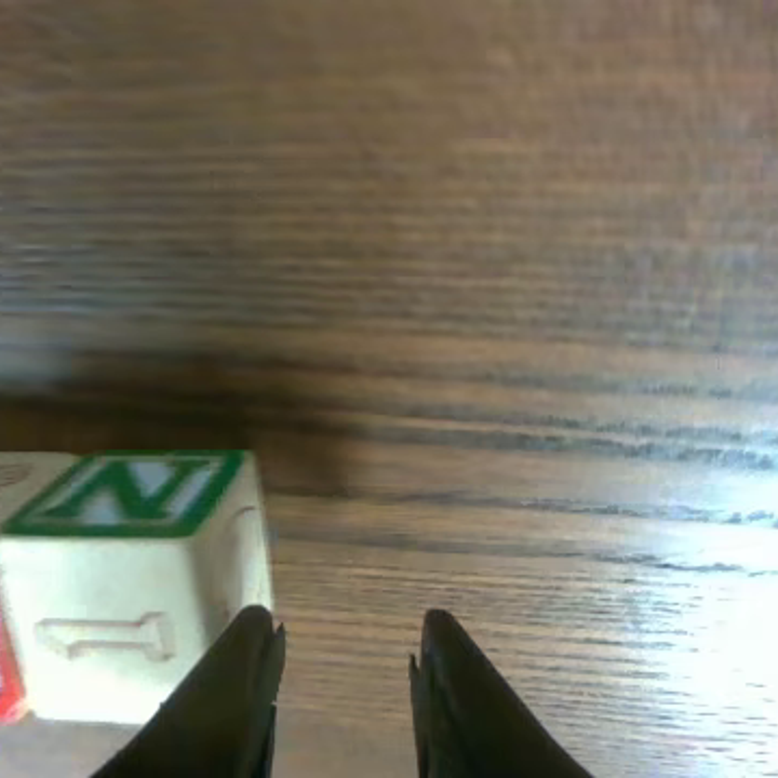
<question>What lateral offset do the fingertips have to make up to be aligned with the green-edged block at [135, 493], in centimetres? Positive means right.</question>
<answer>-3.1</answer>
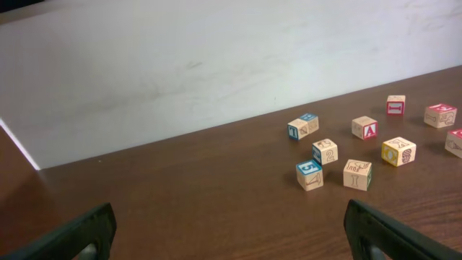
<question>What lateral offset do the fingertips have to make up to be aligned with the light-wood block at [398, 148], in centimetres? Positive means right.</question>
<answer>25.0</answer>
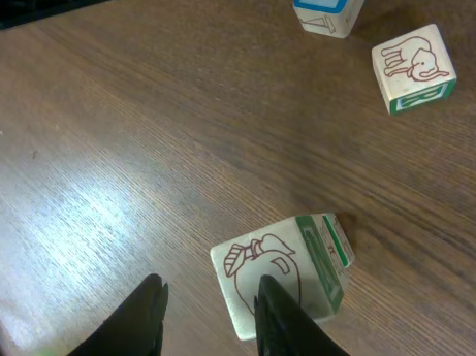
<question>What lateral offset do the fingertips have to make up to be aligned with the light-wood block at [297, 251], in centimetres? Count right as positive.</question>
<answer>2.5</answer>
